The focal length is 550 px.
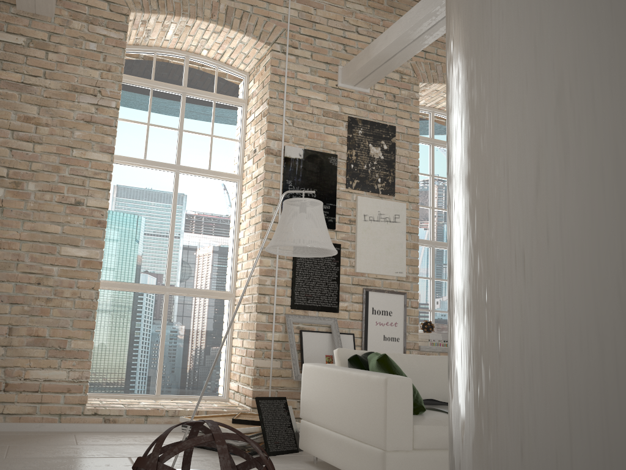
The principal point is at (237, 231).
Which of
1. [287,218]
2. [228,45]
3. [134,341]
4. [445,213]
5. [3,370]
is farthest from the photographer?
[445,213]

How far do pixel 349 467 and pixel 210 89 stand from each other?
4.17 metres

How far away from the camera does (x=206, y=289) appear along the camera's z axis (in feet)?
18.5

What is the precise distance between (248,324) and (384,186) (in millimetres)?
2033

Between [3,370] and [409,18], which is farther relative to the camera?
[409,18]

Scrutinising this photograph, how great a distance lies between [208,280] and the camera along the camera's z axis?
566 centimetres

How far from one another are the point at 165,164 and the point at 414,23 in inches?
106

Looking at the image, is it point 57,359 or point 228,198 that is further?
point 228,198

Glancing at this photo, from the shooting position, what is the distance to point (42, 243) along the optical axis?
4518mm

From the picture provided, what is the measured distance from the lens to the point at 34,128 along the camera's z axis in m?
4.64

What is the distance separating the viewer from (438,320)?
6.52m

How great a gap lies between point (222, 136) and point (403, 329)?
2777 mm

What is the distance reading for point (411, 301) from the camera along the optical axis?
5616 millimetres

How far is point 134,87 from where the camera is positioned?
571 cm

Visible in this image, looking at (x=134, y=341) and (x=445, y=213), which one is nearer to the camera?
(x=134, y=341)

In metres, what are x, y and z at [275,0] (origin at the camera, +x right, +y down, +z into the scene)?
(0.39, -2.38, 5.62)

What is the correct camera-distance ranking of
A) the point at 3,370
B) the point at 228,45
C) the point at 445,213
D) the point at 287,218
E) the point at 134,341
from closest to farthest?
the point at 287,218 < the point at 3,370 < the point at 134,341 < the point at 228,45 < the point at 445,213

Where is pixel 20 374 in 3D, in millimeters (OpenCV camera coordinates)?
(-1719, 1122, 4309)

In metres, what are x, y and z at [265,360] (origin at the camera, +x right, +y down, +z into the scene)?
(0.25, 1.18, 4.99)

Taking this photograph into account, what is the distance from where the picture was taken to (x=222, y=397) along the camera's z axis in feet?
18.0

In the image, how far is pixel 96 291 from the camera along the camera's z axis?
15.1 ft

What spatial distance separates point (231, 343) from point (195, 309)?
503mm

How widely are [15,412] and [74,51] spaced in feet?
10.1
